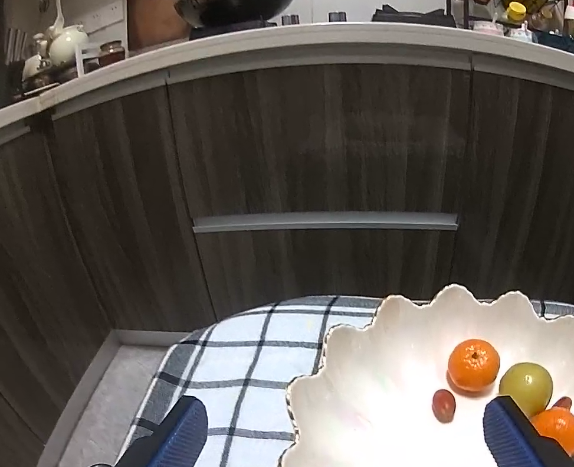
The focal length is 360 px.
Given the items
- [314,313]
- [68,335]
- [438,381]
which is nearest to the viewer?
[438,381]

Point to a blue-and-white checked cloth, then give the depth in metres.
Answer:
(242, 369), 0.331 metres

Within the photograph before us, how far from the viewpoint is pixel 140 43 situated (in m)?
1.131

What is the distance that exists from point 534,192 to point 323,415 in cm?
68.9

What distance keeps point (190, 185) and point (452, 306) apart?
0.628 meters

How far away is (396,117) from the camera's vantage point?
64.5cm

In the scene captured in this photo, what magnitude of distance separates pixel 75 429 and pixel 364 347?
952 mm

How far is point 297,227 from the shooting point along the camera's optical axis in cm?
78.2

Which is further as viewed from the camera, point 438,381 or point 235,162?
point 235,162

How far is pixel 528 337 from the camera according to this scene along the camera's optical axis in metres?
0.265

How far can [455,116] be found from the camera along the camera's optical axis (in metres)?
0.619

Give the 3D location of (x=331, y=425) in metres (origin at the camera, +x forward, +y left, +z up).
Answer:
(0.233, -0.029, -0.137)

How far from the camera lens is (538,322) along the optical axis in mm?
263

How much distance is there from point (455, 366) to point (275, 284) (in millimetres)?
623

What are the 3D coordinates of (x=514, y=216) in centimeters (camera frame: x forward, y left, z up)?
(68.0, -48.7, 5.6)

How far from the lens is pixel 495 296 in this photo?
77.6 cm

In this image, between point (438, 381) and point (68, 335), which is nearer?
point (438, 381)

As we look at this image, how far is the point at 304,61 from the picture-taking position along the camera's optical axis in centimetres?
62.6
